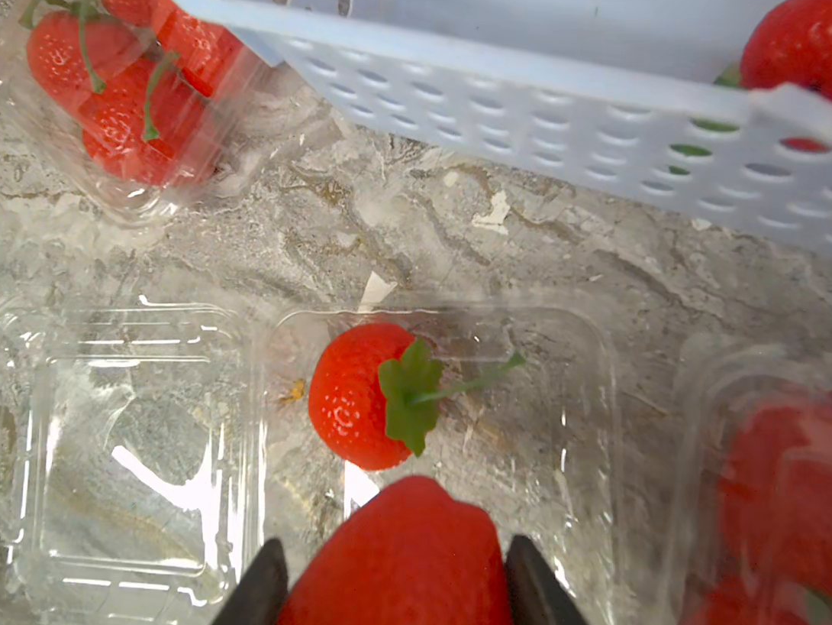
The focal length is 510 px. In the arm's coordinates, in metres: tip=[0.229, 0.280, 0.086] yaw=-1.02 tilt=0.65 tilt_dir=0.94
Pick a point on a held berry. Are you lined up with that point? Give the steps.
Held berry: at (394, 608)
Spot straight below the gripper: (404, 569)
Gap right in the picture: about 0.004 m
Gap up in the picture: about 0.003 m
Picture right, in the arm's axes = (cos(yaw), sin(yaw)) = (cos(-1.02), sin(-1.02)) = (0.523, -0.852)
Picture up, in the arm's axes = (-sin(yaw), cos(yaw)) = (0.852, 0.523)
Move = gap right * picture right + gap up * picture up = 0.004 * (0.523, -0.852) + 0.003 * (0.852, 0.523) = (0.005, -0.002) m
New position = tip + move = (0.229, 0.280) + (0.005, -0.002) = (0.234, 0.278) m
Length of the move = sqrt(0.005^2 + (-0.002)^2) = 0.005 m
Lined up (within 0.02 m)? 0.005 < 0.02, so yes
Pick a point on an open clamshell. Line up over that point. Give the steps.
Open clamshell: at (104, 474)
Spot straight below the gripper: (404, 569)
Gap right in the picture: about -0.145 m
Gap up in the picture: about -0.009 m (as if seen from straight overhead; perspective puts the point's pixel above the landing spot)
Picture right, in the arm's axes = (cos(yaw), sin(yaw)) = (cos(-1.02), sin(-1.02)) = (0.523, -0.852)
Picture up, in the arm's axes = (-sin(yaw), cos(yaw)) = (0.852, 0.523)
Move = gap right * picture right + gap up * picture up = -0.145 * (0.523, -0.852) + (-0.009) * (0.852, 0.523) = (-0.084, 0.119) m
New position = tip + move = (0.229, 0.280) + (-0.084, 0.119) = (0.145, 0.399) m
Length of the move = sqrt((-0.084)^2 + 0.119^2) = 0.146 m
Lined up to begin with (within 0.02 m)? 0.146 >= 0.02, so no
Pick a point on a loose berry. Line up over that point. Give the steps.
Loose berry: at (371, 394)
Spot straight below the gripper: (404, 569)
Gap right in the picture: about -0.022 m
Gap up in the picture: about 0.027 m
Picture right, in the arm's axes = (cos(yaw), sin(yaw)) = (cos(-1.02), sin(-1.02)) = (0.523, -0.852)
Picture up, in the arm's axes = (-sin(yaw), cos(yaw)) = (0.852, 0.523)
Move = gap right * picture right + gap up * picture up = -0.022 * (0.523, -0.852) + 0.027 * (0.852, 0.523) = (0.011, 0.033) m
New position = tip + move = (0.229, 0.280) + (0.011, 0.033) = (0.240, 0.313) m
Length of the move = sqrt(0.011^2 + 0.033^2) = 0.035 m
Lined up to begin with (within 0.02 m)? 0.035 >= 0.02, so no
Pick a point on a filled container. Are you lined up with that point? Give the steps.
Filled container: at (134, 62)
Spot straight below the gripper: (404, 569)
Gap right in the picture: about -0.106 m
Gap up in the picture: about 0.127 m
Picture right, in the arm's axes = (cos(yaw), sin(yaw)) = (cos(-1.02), sin(-1.02)) = (0.523, -0.852)
Picture up, in the arm's axes = (-sin(yaw), cos(yaw)) = (0.852, 0.523)
Move = gap right * picture right + gap up * picture up = -0.106 * (0.523, -0.852) + 0.127 * (0.852, 0.523) = (0.053, 0.157) m
New position = tip + move = (0.229, 0.280) + (0.053, 0.157) = (0.282, 0.437) m
Length of the move = sqrt(0.053^2 + 0.157^2) = 0.166 m
Lined up (within 0.02 m)? 0.166 >= 0.02, so no
